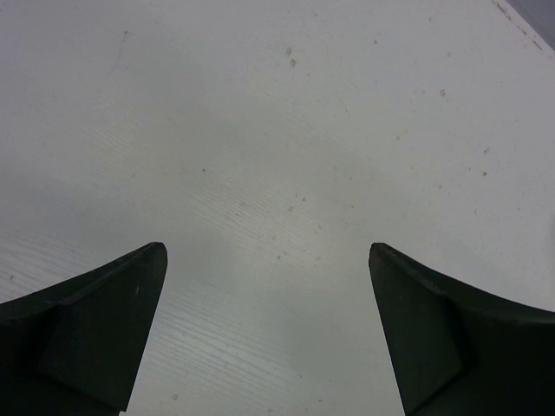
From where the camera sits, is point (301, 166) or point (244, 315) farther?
point (301, 166)

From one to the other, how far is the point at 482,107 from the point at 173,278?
38.9 centimetres

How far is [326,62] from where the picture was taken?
0.327 metres

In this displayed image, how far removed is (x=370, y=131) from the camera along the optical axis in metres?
0.342

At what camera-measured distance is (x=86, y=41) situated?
258 millimetres

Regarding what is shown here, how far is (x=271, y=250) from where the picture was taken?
305mm

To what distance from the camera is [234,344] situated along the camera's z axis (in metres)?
0.292

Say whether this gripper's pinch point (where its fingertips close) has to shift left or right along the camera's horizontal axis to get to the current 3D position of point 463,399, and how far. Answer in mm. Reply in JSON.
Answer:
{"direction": "right", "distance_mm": 50}

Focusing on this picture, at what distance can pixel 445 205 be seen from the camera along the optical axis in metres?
0.373

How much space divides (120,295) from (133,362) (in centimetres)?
2.8

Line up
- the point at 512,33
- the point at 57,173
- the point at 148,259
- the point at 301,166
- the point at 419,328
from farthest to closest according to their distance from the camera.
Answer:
1. the point at 512,33
2. the point at 301,166
3. the point at 57,173
4. the point at 148,259
5. the point at 419,328

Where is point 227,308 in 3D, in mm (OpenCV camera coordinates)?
(-48, 84, 290)

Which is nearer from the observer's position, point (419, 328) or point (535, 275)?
point (419, 328)

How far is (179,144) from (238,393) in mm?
220

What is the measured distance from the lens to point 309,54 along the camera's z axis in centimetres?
32.1

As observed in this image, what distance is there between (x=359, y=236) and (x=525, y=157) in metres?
0.260

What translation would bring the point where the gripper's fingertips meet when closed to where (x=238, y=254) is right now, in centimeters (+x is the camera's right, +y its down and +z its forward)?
(-3.0, 1.4, 14.6)

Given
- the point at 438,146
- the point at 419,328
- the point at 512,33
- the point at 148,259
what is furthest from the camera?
the point at 512,33

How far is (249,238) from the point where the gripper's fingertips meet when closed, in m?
0.151

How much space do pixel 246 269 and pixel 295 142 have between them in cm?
12.4

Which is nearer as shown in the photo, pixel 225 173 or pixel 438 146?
pixel 225 173

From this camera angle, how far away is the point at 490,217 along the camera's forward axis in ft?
1.298

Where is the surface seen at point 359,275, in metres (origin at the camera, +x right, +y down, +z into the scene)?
(0.076, 0.064, 0.334)

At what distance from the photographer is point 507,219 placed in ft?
1.331

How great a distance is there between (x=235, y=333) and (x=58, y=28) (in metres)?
0.279

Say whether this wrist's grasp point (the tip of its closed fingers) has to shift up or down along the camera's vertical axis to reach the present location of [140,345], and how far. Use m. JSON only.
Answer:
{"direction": "down", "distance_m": 0.025}

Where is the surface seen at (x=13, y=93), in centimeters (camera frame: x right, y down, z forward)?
(-19.5, -8.5, 24.2)
